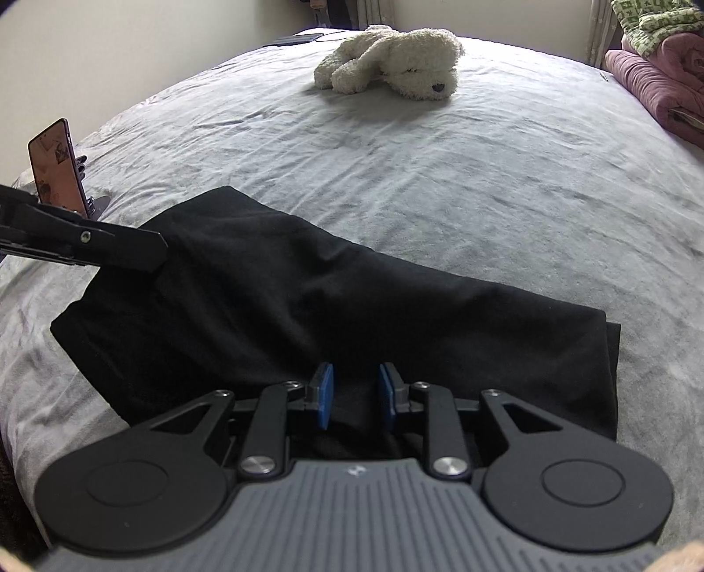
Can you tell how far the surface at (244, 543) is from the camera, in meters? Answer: 0.036
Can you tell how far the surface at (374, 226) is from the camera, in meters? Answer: 0.241
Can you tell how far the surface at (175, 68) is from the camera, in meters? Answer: 1.320
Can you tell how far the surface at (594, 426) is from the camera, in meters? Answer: 0.116
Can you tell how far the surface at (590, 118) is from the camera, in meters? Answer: 0.398
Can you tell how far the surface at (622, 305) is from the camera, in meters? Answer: 0.170
